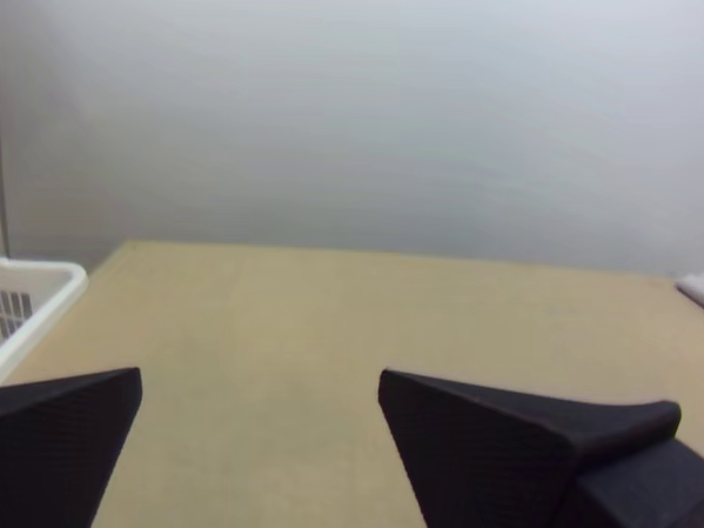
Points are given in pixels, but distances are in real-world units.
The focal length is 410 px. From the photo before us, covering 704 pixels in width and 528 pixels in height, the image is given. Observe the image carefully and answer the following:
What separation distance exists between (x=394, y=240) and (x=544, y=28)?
501 mm

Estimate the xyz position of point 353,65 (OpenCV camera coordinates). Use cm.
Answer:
(1.5, -31.6, 59.8)

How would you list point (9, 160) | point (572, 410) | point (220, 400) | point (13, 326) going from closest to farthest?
point (572, 410) → point (220, 400) → point (13, 326) → point (9, 160)

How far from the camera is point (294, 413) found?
0.868ft

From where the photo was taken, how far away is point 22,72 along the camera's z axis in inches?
20.14

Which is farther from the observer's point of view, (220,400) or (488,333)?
(488,333)

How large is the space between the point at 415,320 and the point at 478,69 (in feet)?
1.529

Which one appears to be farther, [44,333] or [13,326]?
[13,326]

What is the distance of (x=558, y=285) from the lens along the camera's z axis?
0.544m

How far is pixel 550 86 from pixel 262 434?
0.729m

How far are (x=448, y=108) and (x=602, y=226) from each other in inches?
16.61

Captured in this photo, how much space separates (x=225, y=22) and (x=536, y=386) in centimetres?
64.7

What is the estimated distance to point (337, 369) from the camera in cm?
31.8

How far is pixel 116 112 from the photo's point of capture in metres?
0.573

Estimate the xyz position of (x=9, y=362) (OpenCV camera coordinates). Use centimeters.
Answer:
(-27.1, 8.1, 23.4)

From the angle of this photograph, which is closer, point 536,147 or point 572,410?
point 572,410

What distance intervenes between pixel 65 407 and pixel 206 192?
0.632 meters

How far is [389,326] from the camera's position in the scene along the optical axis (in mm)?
391

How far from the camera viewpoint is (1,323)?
0.395m

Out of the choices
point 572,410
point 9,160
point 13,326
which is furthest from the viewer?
point 9,160

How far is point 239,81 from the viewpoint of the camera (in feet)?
1.921

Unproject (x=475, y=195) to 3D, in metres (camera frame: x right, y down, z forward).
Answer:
(0.223, -0.119, 0.693)

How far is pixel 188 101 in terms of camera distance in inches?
23.08
